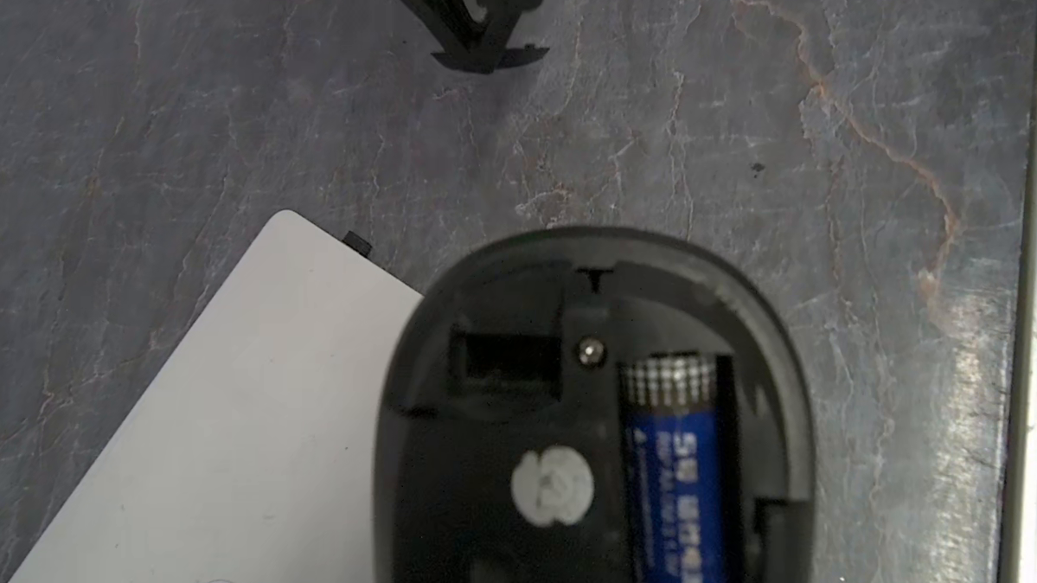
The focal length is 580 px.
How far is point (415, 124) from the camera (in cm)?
31.9
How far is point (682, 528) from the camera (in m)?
0.07
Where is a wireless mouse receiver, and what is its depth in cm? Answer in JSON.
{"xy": [359, 244], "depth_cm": 29.9}
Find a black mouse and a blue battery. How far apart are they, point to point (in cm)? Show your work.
Black mouse: pixel (588, 387), depth: about 7.0 cm
Blue battery: pixel (681, 521), depth: about 7.1 cm
Difference in the image plane: about 1.9 cm
Depth difference = 7.1 - 7.0 = 0.1 cm
Straight-line distance = sqrt(difference in the image plane^2 + depth difference^2) = sqrt(1.9^2 + 0.1^2) = 1.9 cm
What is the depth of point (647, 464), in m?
0.07
